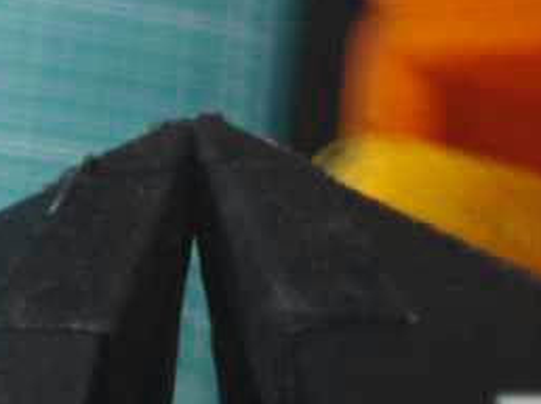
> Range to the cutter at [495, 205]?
Depth: 28.3 centimeters.
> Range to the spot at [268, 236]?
Depth: 11.1 centimeters.
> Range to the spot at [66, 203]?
Depth: 11.1 centimeters.
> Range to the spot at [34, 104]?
Depth: 40.8 centimeters.
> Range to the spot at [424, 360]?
Depth: 8.5 centimeters.
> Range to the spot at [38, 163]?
Depth: 40.9 centimeters.
